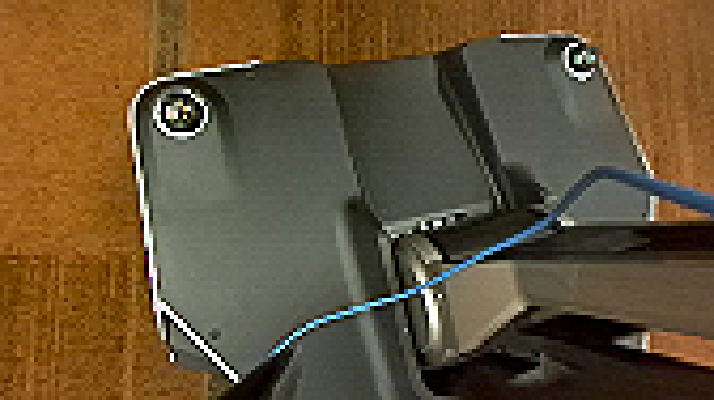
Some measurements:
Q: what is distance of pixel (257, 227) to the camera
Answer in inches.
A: around 16 inches
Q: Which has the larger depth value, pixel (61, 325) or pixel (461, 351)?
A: pixel (61, 325)
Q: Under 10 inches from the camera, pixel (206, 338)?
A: no
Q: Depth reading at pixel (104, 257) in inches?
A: around 25 inches
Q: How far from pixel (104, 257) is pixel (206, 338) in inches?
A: around 15 inches
